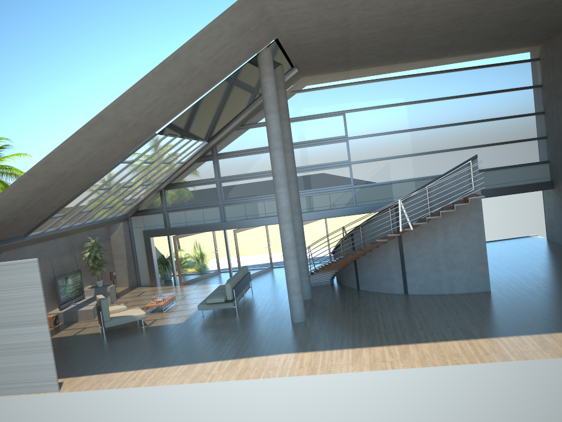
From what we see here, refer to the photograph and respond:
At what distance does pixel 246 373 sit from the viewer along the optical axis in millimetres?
10437

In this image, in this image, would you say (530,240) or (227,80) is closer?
(227,80)

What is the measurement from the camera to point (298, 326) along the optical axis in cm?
1319

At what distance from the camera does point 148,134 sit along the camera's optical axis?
13.3 metres

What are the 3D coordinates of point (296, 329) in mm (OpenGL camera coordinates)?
(371, -2891, -12909)

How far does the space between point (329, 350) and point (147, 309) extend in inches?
300

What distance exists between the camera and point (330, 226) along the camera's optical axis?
34303 mm

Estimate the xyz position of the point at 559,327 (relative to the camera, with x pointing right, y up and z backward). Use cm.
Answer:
(565, -235, -1081)

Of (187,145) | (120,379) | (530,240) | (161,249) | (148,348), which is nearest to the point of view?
(120,379)

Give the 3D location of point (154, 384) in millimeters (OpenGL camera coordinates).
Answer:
(-2510, -3436, -10474)

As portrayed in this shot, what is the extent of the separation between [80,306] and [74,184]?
5.84 m

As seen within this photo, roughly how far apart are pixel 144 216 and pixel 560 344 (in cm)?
1567

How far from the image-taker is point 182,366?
37.0 ft

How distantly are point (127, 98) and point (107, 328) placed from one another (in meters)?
7.82

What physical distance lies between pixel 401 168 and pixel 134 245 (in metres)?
11.0

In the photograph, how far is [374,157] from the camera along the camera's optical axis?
1931 centimetres

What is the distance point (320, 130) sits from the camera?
19322 mm

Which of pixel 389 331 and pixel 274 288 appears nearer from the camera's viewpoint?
pixel 389 331

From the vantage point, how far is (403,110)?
63.0ft

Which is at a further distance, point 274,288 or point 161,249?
point 161,249

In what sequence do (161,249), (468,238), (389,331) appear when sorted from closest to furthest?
(389,331) < (468,238) < (161,249)

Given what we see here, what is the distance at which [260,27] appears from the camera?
11531 mm

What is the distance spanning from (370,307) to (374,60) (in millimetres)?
8416
